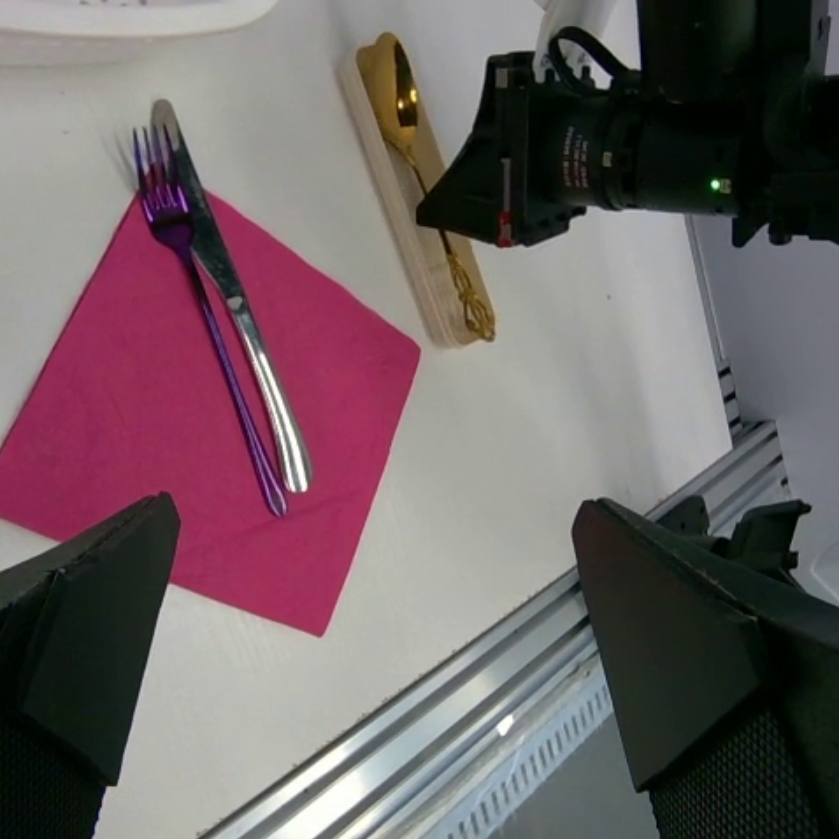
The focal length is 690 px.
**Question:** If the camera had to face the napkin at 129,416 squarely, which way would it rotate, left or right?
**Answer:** Left

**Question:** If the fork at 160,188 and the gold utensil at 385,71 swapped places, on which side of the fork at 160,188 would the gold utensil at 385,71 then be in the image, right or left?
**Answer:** Left

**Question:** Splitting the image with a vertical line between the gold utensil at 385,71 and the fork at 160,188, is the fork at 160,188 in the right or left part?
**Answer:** Left

